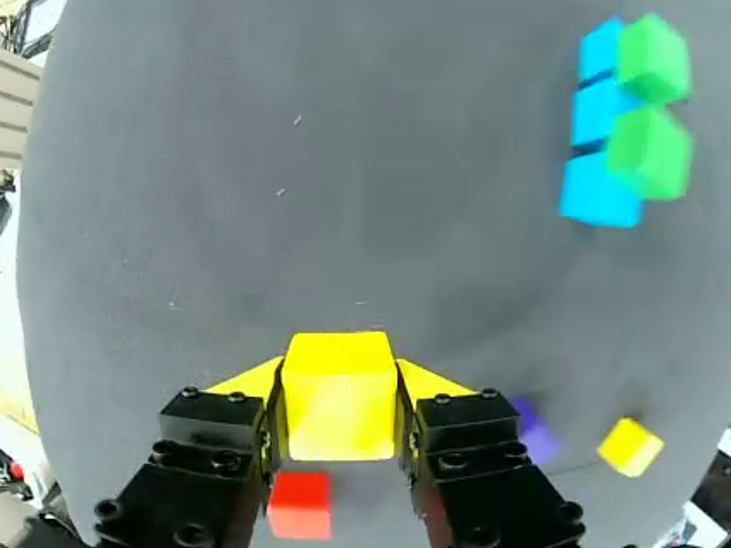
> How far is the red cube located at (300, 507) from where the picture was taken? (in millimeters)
It's 155 mm away.
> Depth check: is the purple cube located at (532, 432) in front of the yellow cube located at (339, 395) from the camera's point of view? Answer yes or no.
No.
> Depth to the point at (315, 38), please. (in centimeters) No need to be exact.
Estimated at 14 cm.
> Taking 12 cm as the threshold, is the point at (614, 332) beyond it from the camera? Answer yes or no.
Yes.
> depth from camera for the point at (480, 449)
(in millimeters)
About 71 mm.
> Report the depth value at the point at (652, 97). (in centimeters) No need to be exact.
Roughly 12 cm from the viewpoint.
